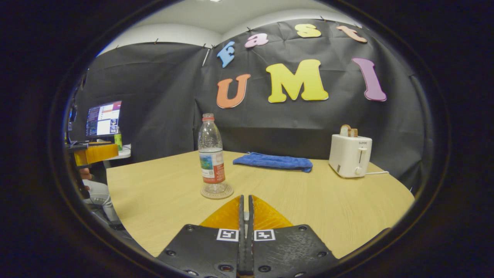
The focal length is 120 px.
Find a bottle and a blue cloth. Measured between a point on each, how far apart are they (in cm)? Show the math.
Bottle: pixel (210, 144), depth ≈ 28.4 cm
Blue cloth: pixel (252, 159), depth ≈ 56.6 cm
Difference in the image plane ≈ 14.2 cm
Depth difference = 56.6 - 28.4 = 28.2 cm
Straight-line distance = sqrt(difference in the image plane^2 + depth difference^2) = sqrt(14.2^2 + 28.2^2) = 31.6 cm
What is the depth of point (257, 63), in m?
0.745
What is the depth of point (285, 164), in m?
0.489
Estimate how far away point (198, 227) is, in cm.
6.4
